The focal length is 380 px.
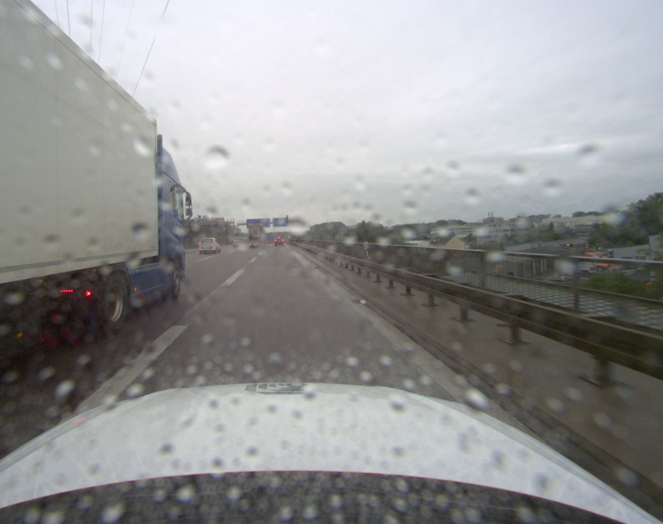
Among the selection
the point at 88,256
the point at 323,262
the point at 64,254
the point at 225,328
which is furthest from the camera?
the point at 323,262

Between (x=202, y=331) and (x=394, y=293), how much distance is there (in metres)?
5.02

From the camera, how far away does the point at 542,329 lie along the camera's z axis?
426cm

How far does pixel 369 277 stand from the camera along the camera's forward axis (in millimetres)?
13001

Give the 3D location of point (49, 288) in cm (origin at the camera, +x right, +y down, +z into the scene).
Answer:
(-275, 27, 339)

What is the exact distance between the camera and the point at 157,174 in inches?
315

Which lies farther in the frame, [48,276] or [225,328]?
[225,328]

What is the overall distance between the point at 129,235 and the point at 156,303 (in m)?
2.21

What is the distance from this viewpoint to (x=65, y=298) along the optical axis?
159 inches

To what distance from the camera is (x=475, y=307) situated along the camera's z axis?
5548mm

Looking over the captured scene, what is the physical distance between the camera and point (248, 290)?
11.3 m

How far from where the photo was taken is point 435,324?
6.49m

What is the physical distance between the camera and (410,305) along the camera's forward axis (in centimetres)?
810

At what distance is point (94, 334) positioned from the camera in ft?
13.9

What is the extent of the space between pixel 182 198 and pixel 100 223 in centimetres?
435

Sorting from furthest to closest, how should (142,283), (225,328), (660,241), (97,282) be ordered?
(660,241), (142,283), (225,328), (97,282)

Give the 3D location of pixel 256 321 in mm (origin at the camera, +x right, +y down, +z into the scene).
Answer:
(-1429, 1088, 7098)

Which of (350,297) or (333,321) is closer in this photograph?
(333,321)

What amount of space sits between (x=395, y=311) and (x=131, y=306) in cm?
485

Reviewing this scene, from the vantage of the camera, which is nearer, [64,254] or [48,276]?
[48,276]

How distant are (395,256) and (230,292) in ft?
18.4

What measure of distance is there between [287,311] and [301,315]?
1.73 ft

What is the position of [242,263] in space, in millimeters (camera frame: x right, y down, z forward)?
(-5484, 104, 22730)
